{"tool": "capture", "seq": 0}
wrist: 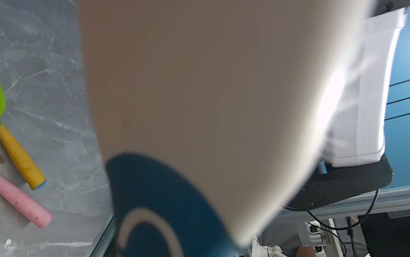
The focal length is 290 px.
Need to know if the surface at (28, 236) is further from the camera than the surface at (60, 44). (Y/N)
N
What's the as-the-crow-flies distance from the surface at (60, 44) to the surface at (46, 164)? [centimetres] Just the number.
24.8
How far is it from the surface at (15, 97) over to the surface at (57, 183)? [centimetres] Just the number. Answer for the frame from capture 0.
15.1
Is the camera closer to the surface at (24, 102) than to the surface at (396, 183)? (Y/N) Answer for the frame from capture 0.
Y
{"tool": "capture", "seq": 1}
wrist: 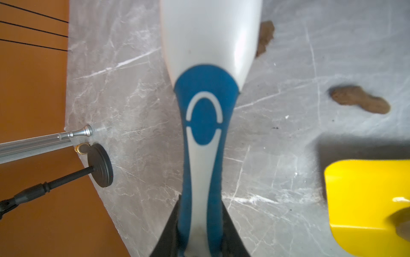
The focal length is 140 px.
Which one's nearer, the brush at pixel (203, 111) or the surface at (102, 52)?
brush at pixel (203, 111)
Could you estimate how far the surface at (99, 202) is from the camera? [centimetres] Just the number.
50.9
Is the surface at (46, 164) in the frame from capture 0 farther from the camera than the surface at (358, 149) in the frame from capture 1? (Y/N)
Y
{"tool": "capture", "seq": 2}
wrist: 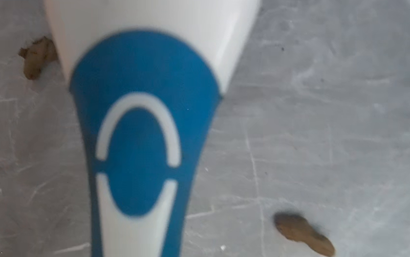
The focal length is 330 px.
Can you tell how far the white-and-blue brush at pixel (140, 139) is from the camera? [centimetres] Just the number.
5.3
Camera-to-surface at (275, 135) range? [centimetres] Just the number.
20.6
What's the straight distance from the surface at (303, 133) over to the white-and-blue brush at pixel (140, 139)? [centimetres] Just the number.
16.4
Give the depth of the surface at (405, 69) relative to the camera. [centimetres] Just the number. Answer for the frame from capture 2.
20.0
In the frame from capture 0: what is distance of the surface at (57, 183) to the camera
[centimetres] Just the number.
45.4
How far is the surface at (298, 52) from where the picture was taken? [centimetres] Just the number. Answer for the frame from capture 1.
12.2
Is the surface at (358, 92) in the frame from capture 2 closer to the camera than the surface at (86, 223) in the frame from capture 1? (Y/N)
Y
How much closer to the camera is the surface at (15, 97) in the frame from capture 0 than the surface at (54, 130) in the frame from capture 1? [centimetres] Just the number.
12.1
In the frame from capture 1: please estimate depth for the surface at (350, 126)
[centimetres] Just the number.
11.3
